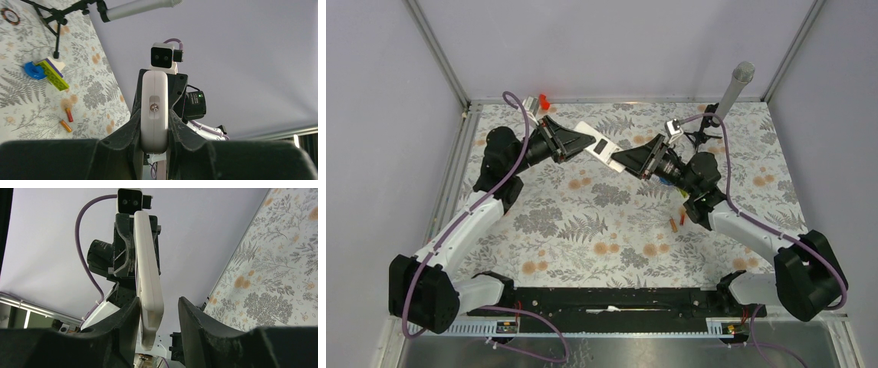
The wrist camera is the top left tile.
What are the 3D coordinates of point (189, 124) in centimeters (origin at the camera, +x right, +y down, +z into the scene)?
(8.2, 9.1, 44.7)

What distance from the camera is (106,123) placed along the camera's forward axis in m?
0.653

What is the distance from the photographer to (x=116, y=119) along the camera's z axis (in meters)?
0.743

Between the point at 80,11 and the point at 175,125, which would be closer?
the point at 175,125

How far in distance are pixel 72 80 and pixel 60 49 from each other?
0.110 meters

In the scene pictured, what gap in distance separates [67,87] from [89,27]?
387 mm

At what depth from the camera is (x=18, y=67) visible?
14.97 inches

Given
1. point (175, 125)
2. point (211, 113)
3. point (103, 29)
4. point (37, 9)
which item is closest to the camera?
point (175, 125)

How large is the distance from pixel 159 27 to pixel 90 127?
529 millimetres

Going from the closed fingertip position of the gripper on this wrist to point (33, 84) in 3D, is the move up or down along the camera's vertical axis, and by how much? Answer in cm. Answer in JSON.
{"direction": "up", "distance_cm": 3.8}

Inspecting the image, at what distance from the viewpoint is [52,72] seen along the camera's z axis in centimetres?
43.1

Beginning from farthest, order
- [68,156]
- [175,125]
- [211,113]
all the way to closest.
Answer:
[211,113]
[175,125]
[68,156]

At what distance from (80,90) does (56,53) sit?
13.9 cm

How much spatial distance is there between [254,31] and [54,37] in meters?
0.793

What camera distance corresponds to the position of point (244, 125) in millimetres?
860

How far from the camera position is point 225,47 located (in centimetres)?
74.8

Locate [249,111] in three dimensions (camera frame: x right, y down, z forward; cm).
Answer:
(46.7, 10.5, 83.3)

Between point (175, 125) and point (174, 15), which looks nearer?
point (175, 125)

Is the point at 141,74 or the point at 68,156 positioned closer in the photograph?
the point at 68,156

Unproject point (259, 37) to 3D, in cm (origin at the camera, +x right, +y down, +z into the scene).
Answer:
(44.7, -24.5, 71.4)

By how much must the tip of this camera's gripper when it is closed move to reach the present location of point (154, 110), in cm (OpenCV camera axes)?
(-0.1, -0.7, -5.0)

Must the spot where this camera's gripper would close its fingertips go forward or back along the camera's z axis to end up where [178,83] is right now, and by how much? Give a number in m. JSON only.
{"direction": "forward", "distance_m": 0.121}

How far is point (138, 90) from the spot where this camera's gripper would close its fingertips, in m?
0.118

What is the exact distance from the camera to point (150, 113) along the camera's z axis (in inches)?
3.89

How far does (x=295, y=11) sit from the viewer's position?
26.17 inches

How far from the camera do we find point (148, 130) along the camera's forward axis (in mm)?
97

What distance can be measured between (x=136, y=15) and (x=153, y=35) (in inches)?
4.69
